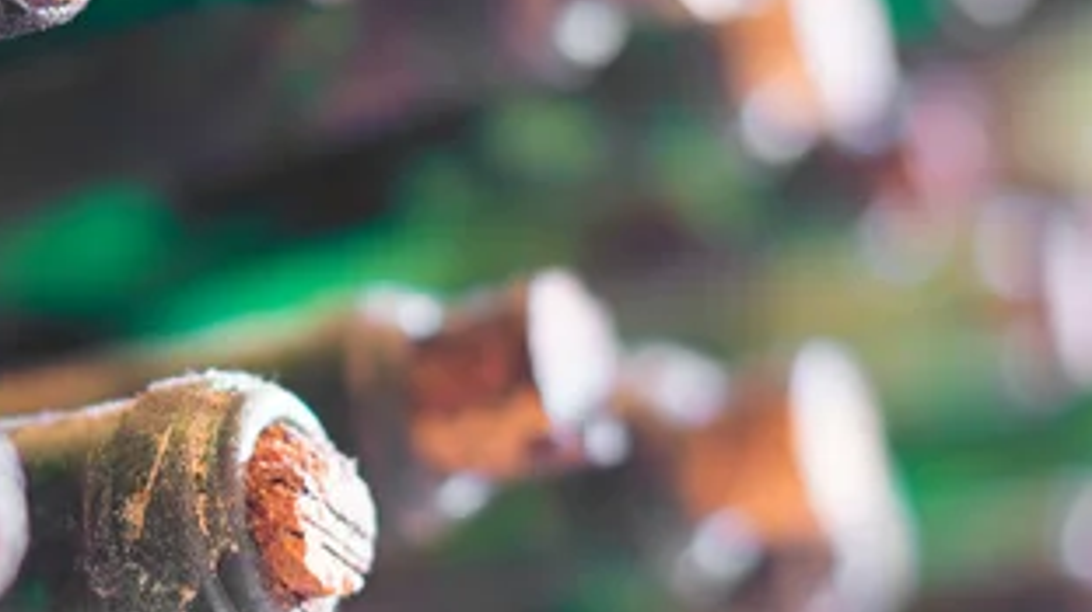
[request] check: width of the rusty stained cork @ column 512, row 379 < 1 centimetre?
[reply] No
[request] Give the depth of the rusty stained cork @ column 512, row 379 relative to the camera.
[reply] About 32.0 centimetres
